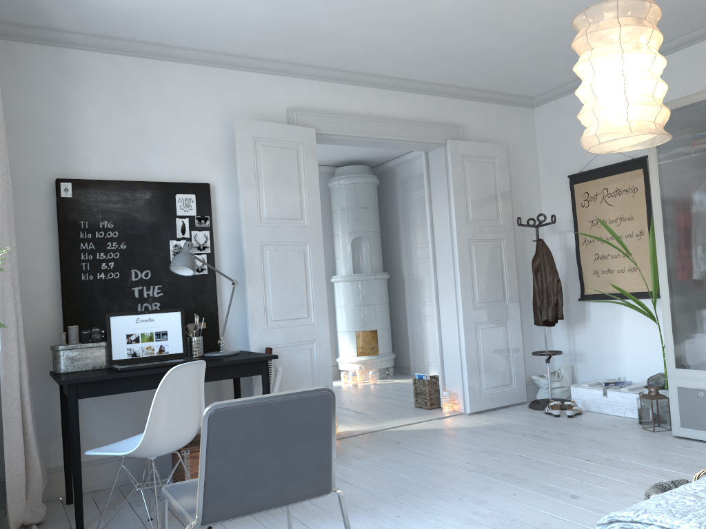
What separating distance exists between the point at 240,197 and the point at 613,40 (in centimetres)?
257

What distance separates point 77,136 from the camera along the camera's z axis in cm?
383

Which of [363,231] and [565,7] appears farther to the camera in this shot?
[363,231]

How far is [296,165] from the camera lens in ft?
14.6

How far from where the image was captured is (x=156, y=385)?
3.27 meters

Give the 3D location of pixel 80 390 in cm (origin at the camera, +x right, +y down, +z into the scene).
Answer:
(-138, 58, 308)

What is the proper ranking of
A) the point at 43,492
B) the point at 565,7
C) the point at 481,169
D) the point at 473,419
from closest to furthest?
1. the point at 43,492
2. the point at 565,7
3. the point at 473,419
4. the point at 481,169

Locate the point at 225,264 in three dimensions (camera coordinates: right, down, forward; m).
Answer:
(-0.89, -0.08, 4.25)

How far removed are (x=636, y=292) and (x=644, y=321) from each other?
242mm

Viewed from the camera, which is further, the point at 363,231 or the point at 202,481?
the point at 363,231

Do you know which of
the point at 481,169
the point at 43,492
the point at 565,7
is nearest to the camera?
the point at 43,492

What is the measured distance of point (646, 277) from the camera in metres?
4.90

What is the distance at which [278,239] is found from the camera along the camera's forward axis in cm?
432

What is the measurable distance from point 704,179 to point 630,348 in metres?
2.73

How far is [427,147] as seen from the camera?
5315 mm

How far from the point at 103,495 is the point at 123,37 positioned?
112 inches

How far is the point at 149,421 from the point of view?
8.72 ft

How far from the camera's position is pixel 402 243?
7.93m

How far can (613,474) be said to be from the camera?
3.34m

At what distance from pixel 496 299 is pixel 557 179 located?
1307mm

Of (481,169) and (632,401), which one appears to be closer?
(632,401)

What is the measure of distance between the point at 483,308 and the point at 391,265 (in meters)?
3.09

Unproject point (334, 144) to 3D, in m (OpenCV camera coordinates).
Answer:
(-0.15, -1.07, 4.97)
